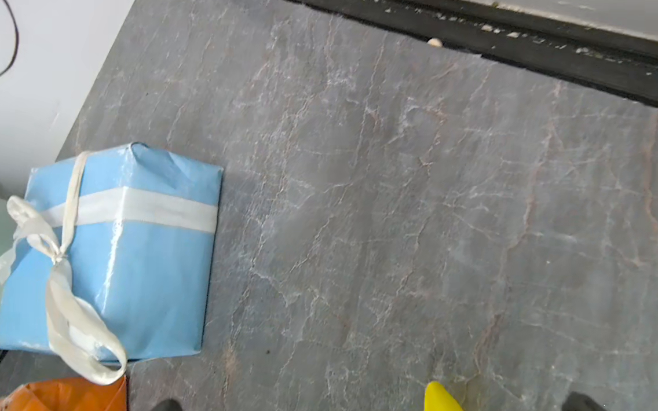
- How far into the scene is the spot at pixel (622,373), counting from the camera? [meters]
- Approximately 0.165m.
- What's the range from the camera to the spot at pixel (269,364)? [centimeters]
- Approximately 27.4cm.
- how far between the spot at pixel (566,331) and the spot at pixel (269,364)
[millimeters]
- Approximately 187mm.
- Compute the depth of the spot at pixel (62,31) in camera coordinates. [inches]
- Approximately 19.2in.
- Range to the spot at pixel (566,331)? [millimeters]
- Approximately 181mm.
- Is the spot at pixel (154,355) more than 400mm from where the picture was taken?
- No.
